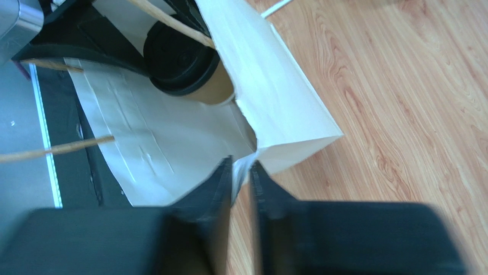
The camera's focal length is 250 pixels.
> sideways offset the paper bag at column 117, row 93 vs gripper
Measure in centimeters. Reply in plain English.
Should be 12.1 cm to the left.
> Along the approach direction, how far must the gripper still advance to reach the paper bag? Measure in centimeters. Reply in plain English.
About 10.5 cm along the axis.
